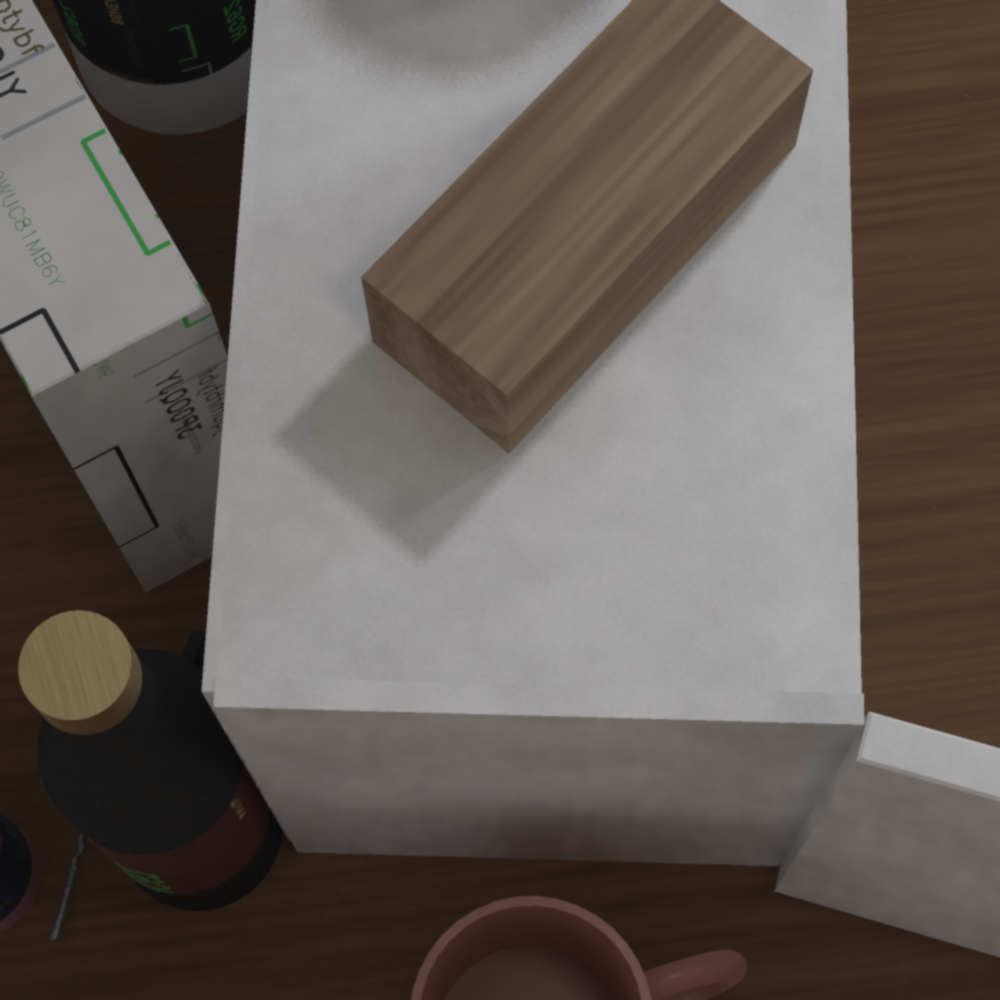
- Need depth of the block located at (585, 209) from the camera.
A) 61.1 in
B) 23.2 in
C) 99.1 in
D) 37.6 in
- B)
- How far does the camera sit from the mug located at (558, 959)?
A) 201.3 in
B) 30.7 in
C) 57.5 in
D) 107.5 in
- B)
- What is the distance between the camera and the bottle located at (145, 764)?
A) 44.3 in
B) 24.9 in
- B)
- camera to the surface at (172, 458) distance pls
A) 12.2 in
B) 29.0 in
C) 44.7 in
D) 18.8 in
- B)
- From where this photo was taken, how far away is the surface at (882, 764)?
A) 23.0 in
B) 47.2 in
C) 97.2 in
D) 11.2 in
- A)
